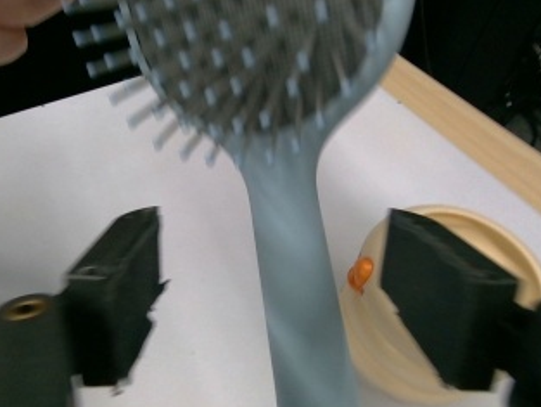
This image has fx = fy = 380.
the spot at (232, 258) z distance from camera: 32 cm
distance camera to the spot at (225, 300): 30 cm
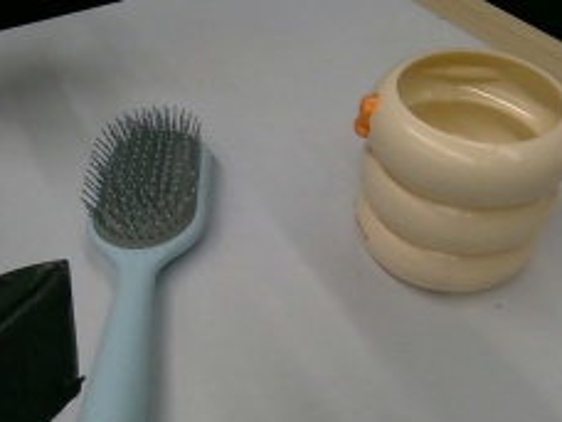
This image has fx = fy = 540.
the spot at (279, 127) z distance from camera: 40 cm
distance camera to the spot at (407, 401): 25 cm
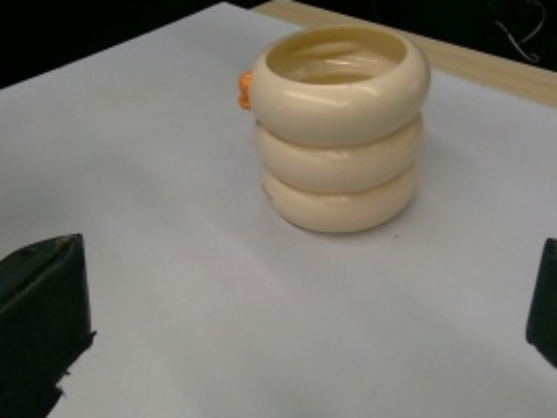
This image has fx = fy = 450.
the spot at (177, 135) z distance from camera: 39 cm
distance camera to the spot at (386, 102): 23 cm
